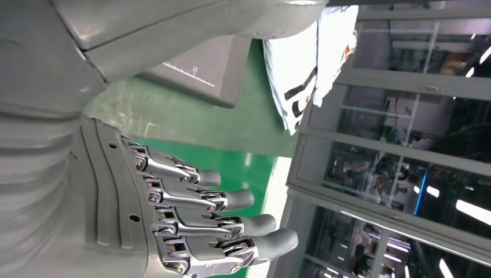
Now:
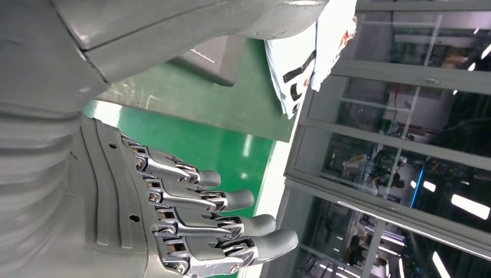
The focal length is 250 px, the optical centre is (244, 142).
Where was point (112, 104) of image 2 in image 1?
hidden
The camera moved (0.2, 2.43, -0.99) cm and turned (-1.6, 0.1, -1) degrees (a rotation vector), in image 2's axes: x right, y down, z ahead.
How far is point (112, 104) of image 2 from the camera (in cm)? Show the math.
Same point in image 1: hidden, so can't triangulate
Depth: about 27.8 cm
